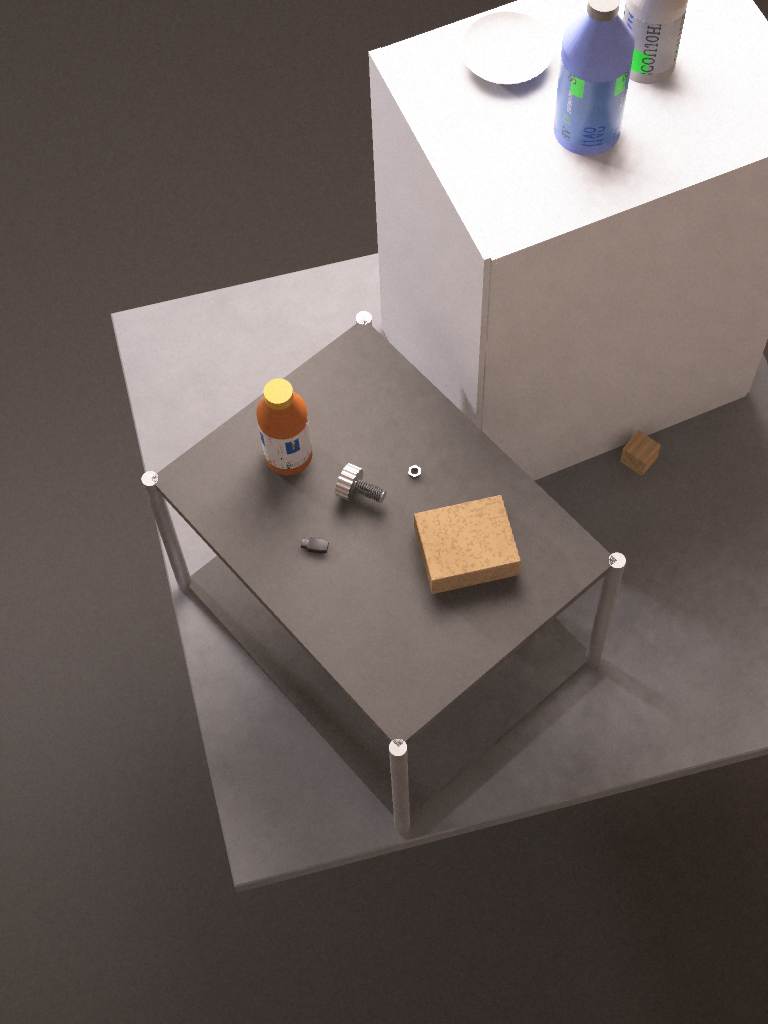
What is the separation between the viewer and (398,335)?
2146mm

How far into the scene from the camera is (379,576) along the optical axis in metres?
1.74

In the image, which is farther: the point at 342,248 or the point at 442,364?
the point at 342,248

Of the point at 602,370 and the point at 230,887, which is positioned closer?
the point at 602,370

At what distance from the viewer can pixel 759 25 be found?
1746mm

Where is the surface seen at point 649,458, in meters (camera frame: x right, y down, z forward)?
(0.340, -0.069, 2.091)

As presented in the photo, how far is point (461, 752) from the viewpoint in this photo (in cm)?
194.5

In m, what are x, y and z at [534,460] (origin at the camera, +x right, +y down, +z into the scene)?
(0.191, -0.065, 2.067)

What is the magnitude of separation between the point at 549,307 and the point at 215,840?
1450mm

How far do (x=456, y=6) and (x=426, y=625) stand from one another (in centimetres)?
235.6

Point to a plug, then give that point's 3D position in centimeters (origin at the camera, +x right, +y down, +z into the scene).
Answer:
[315, 545], at (-7.3, 3.6, 175.1)

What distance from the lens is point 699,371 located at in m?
2.04

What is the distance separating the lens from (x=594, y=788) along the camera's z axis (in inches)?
76.27

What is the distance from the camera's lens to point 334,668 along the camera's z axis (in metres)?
1.70

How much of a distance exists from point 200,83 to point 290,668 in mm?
2005

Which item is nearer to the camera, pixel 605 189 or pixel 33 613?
pixel 605 189

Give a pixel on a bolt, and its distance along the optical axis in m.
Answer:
(356, 484), 1.763 m

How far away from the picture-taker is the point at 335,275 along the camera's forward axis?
2269mm

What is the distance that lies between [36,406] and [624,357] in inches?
65.33
